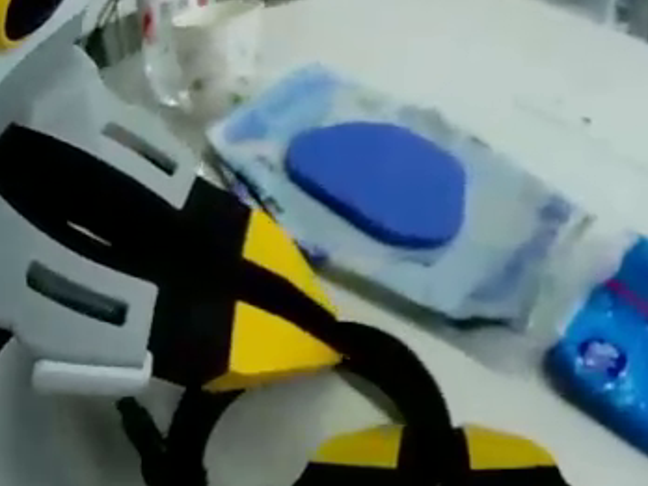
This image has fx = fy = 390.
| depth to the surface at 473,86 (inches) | 12.0 |
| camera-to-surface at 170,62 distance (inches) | 11.1 |
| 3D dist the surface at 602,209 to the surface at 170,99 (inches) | 13.5 |
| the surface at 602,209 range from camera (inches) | 7.5 |
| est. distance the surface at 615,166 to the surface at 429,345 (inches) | 8.0 |
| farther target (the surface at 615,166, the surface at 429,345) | surface at 615,166 |
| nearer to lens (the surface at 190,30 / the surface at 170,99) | surface at 190,30 |
